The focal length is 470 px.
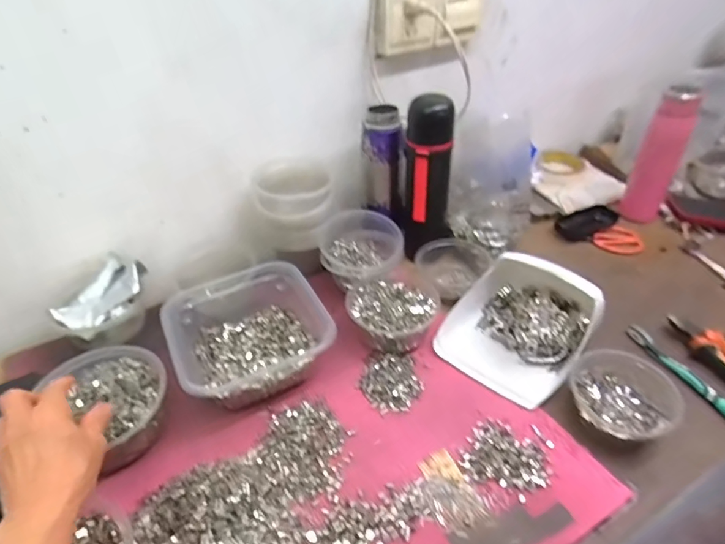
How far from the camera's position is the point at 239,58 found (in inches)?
22.67

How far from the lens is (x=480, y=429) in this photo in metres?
0.499

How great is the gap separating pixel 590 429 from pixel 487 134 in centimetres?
39.9

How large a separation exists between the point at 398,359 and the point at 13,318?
505 mm

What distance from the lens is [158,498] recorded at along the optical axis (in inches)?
17.56

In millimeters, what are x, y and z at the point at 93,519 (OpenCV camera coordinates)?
(-225, 207, 390)

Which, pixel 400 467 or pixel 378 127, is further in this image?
pixel 378 127

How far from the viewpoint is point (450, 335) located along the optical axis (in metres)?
0.593

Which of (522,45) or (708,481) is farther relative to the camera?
(522,45)

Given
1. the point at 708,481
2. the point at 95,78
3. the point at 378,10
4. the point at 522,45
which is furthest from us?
the point at 522,45

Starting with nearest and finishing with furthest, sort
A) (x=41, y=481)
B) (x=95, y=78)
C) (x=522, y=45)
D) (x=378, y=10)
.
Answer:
(x=41, y=481), (x=95, y=78), (x=378, y=10), (x=522, y=45)

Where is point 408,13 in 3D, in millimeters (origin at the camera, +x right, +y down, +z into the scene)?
(63, -357, 643)

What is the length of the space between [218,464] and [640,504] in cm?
41.4

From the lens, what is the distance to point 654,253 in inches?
29.59

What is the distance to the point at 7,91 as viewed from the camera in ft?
1.628

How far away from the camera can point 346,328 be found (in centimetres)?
62.7

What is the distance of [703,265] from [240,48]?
741mm

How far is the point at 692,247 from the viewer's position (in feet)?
2.447

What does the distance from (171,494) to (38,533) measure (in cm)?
15.6

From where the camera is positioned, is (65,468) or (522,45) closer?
(65,468)

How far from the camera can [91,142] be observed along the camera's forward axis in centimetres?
55.8

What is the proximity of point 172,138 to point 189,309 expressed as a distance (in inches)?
8.65

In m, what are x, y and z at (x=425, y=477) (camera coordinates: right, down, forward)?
(0.063, 0.205, 0.464)
